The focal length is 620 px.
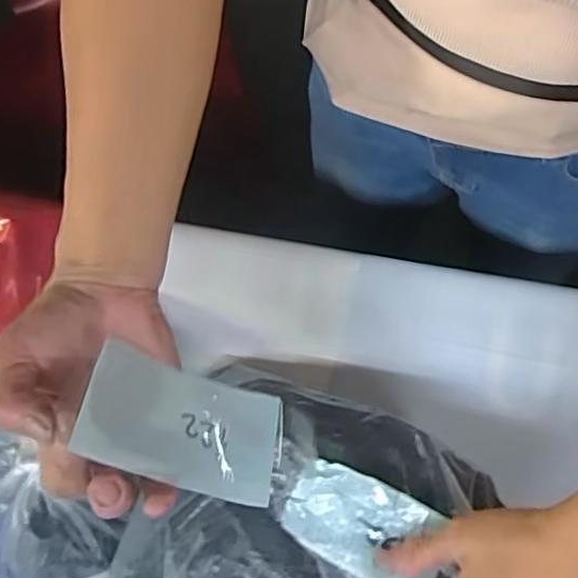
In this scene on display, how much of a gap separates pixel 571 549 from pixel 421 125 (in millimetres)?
262

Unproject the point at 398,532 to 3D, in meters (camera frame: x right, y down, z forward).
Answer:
(0.069, 0.146, 0.382)

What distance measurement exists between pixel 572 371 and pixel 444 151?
0.198 metres

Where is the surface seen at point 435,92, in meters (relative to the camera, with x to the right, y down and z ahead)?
(0.093, -0.124, 0.369)

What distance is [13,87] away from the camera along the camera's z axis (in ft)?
3.597

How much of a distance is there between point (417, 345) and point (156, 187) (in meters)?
0.257

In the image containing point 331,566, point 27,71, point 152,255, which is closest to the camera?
point 152,255

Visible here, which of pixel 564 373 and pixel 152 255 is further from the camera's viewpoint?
pixel 564 373

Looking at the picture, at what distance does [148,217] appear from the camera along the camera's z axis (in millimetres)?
351

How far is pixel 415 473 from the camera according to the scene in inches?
15.70

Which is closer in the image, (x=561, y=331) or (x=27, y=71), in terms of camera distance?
(x=561, y=331)

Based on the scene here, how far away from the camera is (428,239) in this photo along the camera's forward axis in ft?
2.375

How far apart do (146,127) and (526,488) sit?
35.9 cm

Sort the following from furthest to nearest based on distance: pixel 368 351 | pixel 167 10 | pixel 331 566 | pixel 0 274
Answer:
pixel 0 274 > pixel 368 351 > pixel 331 566 > pixel 167 10

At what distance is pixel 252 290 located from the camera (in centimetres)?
54.4

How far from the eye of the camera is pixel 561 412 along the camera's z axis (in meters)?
0.453

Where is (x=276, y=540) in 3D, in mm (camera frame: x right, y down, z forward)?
(-3, 152, 402)

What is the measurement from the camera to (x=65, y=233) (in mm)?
359

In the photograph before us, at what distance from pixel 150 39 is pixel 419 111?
0.550 ft

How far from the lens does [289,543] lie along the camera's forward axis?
1.324ft

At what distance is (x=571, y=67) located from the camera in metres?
0.305

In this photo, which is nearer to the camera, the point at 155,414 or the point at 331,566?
the point at 155,414

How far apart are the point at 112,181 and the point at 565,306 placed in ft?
1.134
